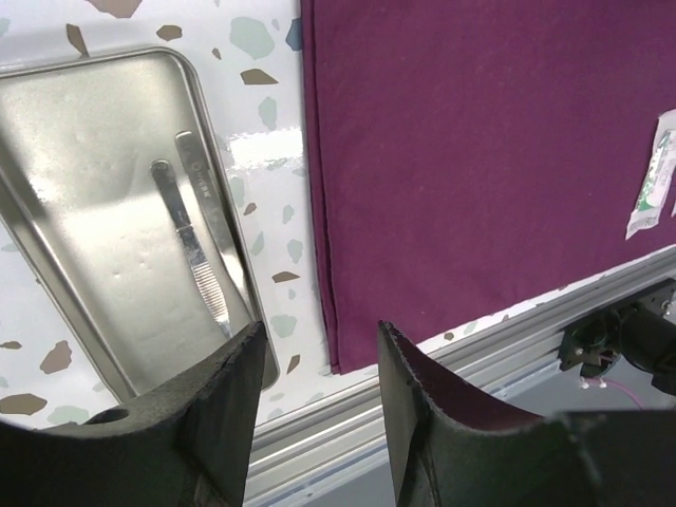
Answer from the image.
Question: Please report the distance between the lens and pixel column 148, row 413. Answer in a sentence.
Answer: The distance from the camera to pixel column 148, row 413 is 7.3 cm.

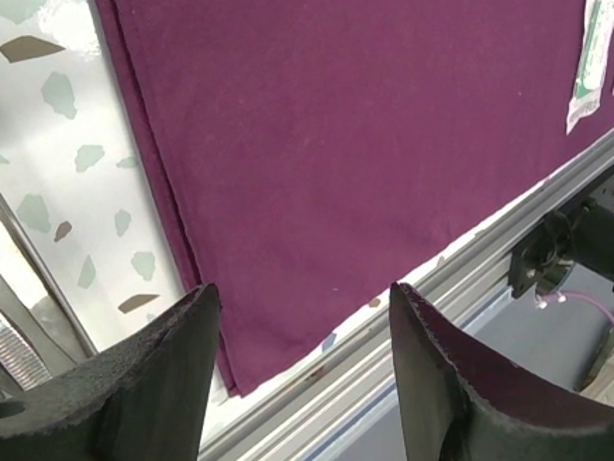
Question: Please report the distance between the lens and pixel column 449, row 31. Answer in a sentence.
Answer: The distance from the camera to pixel column 449, row 31 is 29.5 cm.

